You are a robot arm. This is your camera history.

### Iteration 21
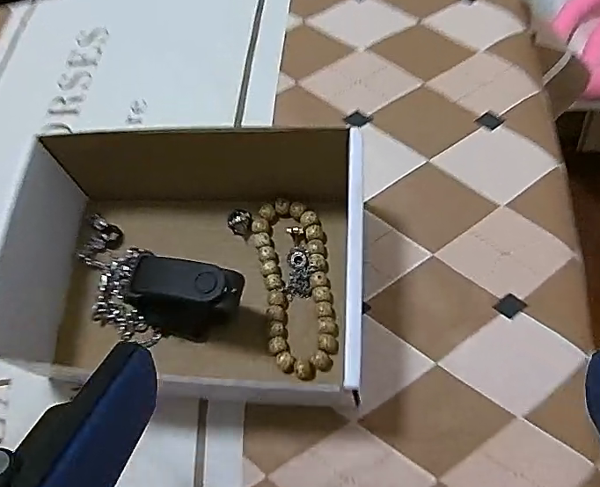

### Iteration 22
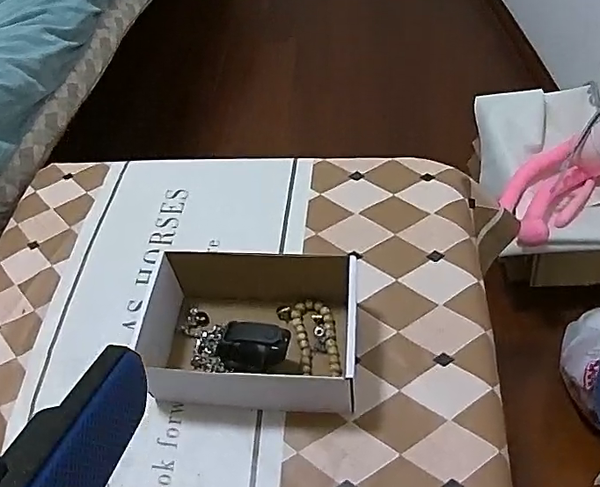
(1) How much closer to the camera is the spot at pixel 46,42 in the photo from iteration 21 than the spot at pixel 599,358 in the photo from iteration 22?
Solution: 13.8 inches
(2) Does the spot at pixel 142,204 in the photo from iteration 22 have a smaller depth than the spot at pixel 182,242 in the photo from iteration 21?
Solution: no
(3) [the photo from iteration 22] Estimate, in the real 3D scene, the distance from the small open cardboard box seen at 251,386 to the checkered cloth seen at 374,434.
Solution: around 4.3 inches
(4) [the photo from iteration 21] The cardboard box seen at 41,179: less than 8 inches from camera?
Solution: no
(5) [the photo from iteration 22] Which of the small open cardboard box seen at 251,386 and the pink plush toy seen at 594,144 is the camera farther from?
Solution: the pink plush toy
